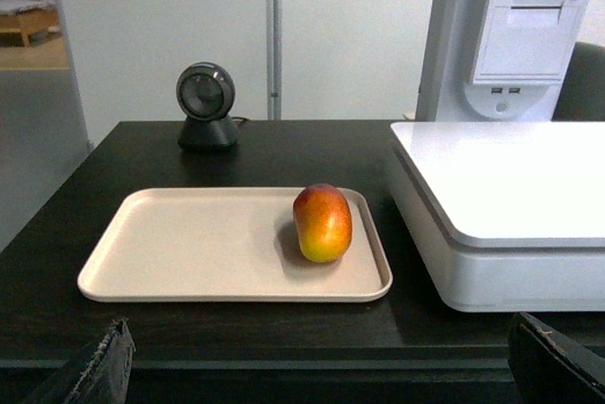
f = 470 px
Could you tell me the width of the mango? About 5.8 cm
